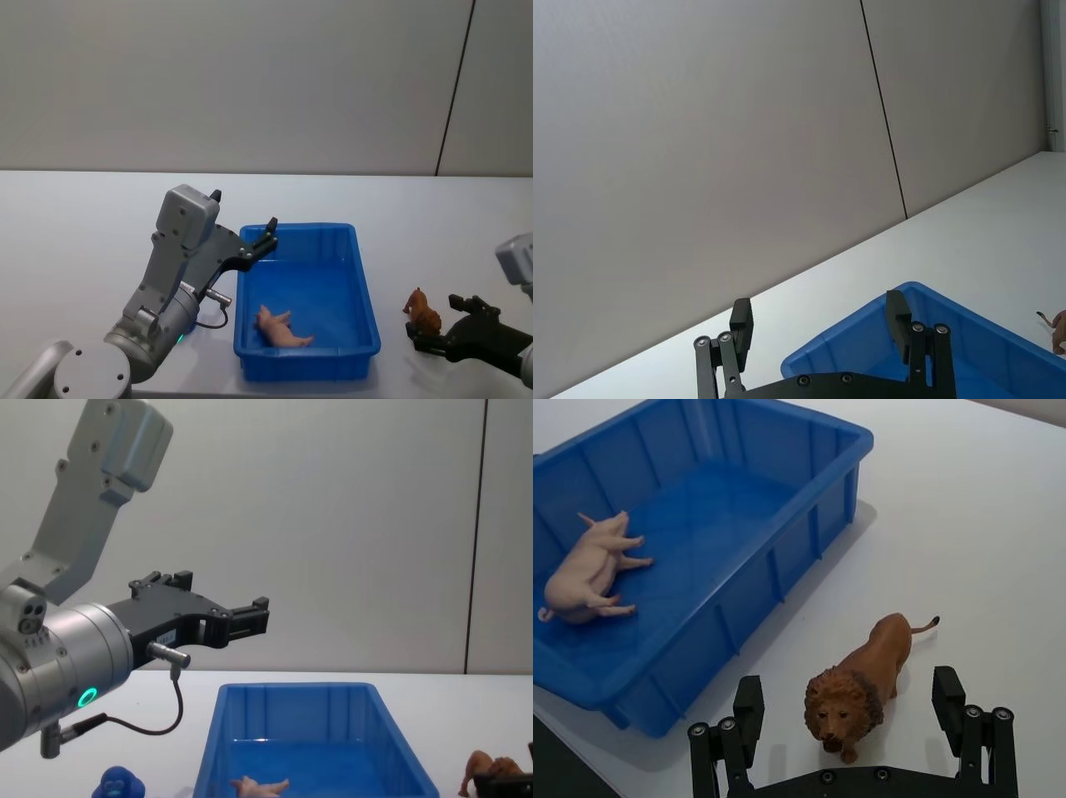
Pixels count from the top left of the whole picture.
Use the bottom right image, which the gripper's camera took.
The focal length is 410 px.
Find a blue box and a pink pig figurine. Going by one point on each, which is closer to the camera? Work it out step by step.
Blue box: pixel (817, 425), depth ≈ 30.1 cm
Pink pig figurine: pixel (593, 565), depth ≈ 25.7 cm
Compare the depths: 25.7 < 30.1
Closer: pink pig figurine
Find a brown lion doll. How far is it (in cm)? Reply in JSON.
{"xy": [860, 674], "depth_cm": 17.2}
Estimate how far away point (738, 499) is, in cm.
34.5
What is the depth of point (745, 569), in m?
0.208
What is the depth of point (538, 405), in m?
0.461
